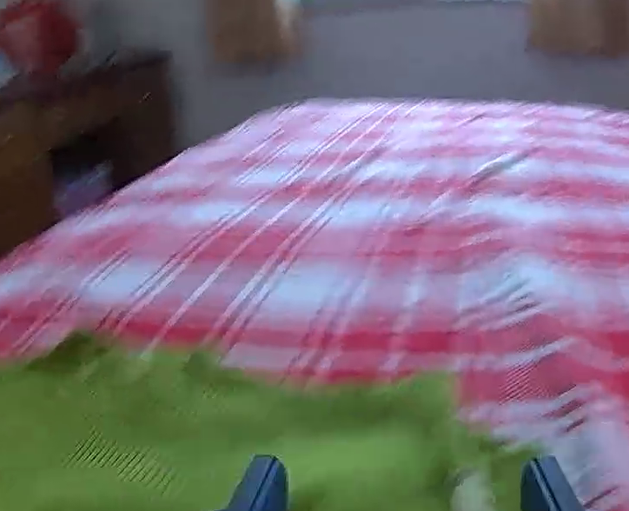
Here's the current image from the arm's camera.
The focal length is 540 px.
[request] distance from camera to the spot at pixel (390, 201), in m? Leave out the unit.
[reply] 0.552
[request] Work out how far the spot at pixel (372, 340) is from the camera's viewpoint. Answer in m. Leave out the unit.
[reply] 0.321
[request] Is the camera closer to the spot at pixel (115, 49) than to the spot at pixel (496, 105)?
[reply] no
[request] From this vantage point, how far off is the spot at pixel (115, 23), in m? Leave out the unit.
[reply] 2.245
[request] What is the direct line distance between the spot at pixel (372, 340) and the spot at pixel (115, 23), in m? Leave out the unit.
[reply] 2.459
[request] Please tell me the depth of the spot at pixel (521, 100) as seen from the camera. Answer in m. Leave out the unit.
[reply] 1.866
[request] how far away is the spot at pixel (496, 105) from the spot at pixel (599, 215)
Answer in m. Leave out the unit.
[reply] 0.700
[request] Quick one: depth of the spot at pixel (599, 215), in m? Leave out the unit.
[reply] 0.462
